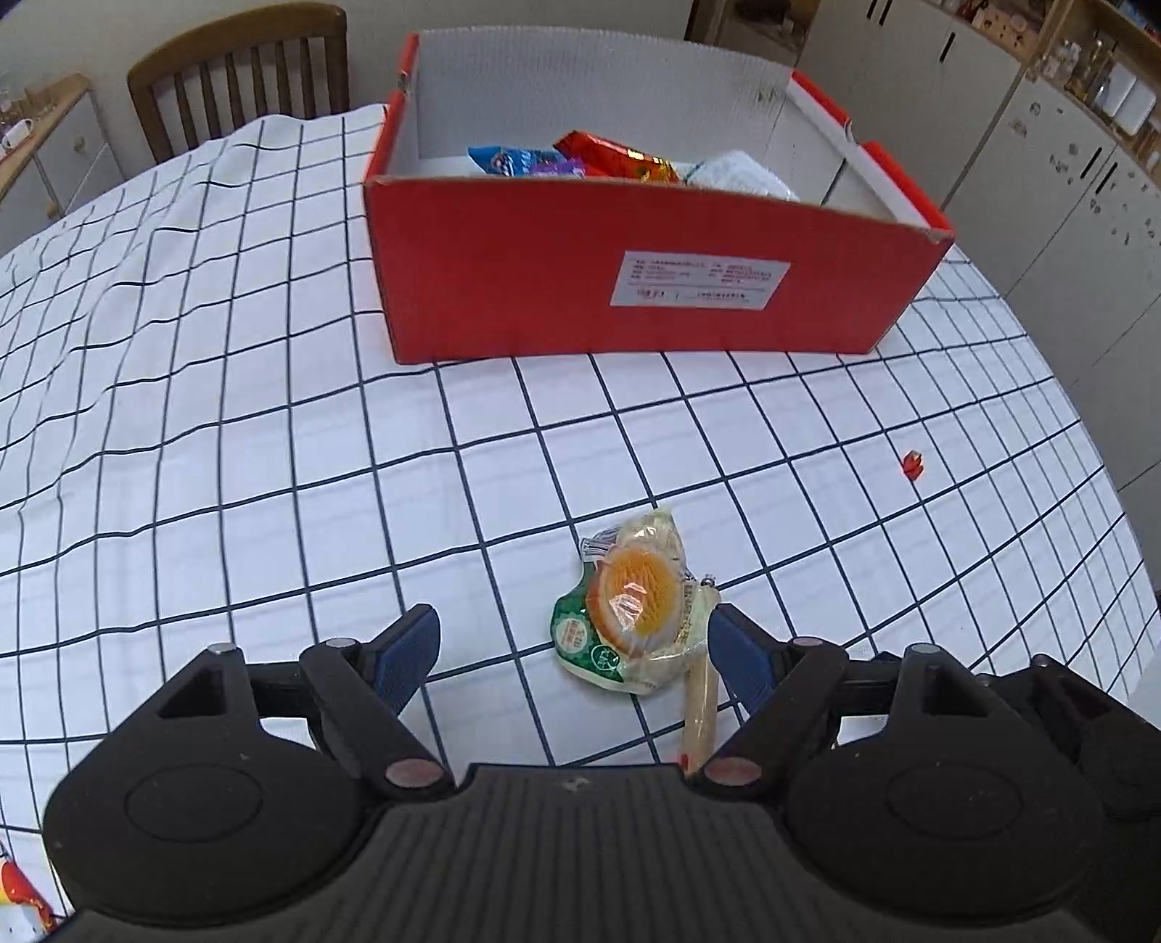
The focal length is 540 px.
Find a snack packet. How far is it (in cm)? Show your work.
Pixel: (630, 627)
Edges: (556, 653), (688, 572)
Size in pixels = sqrt((688 - 556)^2 + (653 - 572)^2) = 155 px
Real size: about 5.5 cm
Distance from the camera = focal length * real size / size in pixels = 540 * 5.5 / 155 = 19.2 cm
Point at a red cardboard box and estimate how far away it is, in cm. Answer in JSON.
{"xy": [485, 266], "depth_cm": 20.2}
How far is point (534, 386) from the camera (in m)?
0.26
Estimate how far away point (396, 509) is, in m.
0.22
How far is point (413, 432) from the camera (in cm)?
23.6
